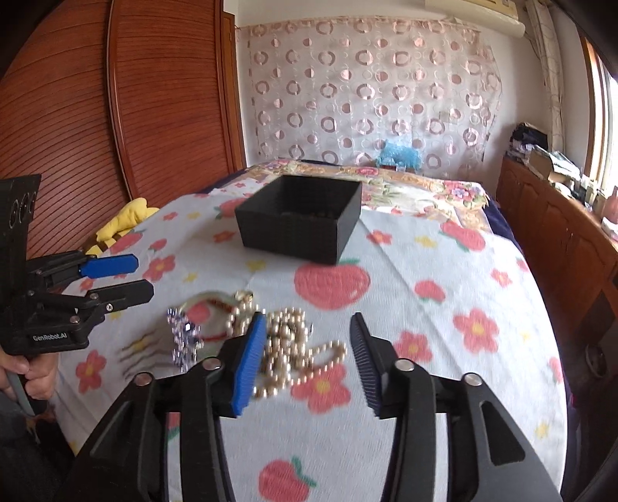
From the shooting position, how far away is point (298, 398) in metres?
0.151

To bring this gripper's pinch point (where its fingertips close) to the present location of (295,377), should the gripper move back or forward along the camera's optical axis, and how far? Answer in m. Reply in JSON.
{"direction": "forward", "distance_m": 0.036}

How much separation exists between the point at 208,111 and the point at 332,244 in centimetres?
124.8

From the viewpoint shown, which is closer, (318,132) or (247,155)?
(318,132)

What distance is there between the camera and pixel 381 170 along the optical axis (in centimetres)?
131.0

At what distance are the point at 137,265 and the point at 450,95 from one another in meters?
2.177

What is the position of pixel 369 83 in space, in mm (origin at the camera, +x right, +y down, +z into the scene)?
(506, -1462, 1516)

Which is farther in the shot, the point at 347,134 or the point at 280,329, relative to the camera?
the point at 347,134

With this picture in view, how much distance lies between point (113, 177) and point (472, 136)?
2.367 metres

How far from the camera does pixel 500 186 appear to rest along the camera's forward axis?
1.508 m

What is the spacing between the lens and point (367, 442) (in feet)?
0.395

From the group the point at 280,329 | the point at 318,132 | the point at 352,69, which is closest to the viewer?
the point at 280,329

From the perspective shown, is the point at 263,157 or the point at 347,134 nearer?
the point at 347,134

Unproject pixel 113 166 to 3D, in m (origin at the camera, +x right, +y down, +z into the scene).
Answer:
(-0.769, -0.373, 0.648)

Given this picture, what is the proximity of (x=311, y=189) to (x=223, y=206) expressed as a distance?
17.6 centimetres

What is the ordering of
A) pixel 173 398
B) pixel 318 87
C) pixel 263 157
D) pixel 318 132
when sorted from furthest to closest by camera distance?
pixel 263 157, pixel 318 132, pixel 318 87, pixel 173 398

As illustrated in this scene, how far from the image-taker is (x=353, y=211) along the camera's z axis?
293 millimetres

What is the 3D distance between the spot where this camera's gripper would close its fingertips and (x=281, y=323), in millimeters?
67

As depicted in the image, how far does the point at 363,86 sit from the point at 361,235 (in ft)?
6.282

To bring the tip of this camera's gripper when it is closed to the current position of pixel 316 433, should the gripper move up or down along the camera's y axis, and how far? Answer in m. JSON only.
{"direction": "down", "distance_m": 0.079}

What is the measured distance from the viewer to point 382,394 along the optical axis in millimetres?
66

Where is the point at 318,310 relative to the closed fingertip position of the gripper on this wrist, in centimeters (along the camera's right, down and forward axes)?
(0.9, 1.0, 8.7)

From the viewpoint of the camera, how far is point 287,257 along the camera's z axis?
0.927ft

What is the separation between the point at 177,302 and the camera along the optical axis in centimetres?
22.9

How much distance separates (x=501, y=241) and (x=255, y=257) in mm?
373

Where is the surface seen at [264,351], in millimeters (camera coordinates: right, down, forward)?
(-34, 70, 173)

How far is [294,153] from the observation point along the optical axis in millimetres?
2120
